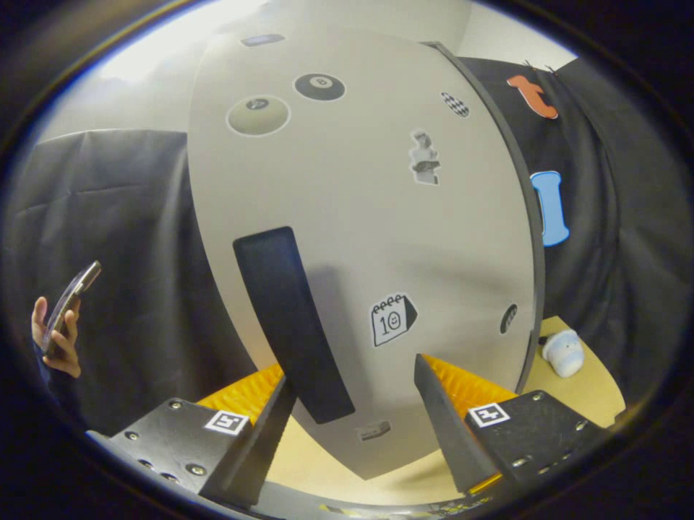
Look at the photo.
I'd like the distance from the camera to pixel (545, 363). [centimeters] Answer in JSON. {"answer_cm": 45.4}
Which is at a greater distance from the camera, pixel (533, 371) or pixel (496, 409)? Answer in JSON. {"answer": "pixel (533, 371)"}
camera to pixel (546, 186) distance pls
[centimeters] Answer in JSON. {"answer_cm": 57.4}
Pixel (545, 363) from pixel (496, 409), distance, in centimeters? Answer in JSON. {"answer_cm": 72.1}
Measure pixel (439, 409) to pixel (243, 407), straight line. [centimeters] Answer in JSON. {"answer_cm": 9.7}
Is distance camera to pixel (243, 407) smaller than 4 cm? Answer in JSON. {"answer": false}
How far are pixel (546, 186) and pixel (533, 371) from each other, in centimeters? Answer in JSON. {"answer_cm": 70.9}
